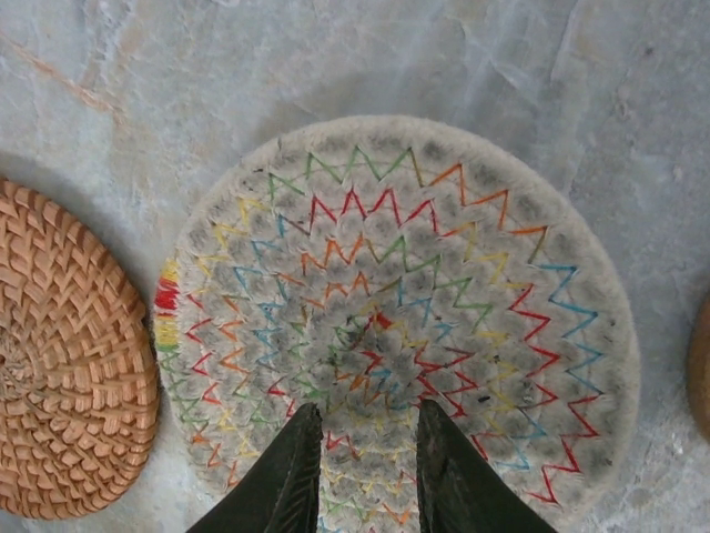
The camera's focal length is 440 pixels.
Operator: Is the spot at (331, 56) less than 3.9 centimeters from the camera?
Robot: no
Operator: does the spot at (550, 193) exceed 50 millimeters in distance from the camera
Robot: yes
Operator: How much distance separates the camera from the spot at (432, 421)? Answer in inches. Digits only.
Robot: 3.2
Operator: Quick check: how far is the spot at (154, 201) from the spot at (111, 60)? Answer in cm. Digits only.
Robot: 3.4
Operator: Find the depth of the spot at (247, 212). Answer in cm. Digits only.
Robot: 9.0
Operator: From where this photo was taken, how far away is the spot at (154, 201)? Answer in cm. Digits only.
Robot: 10.7
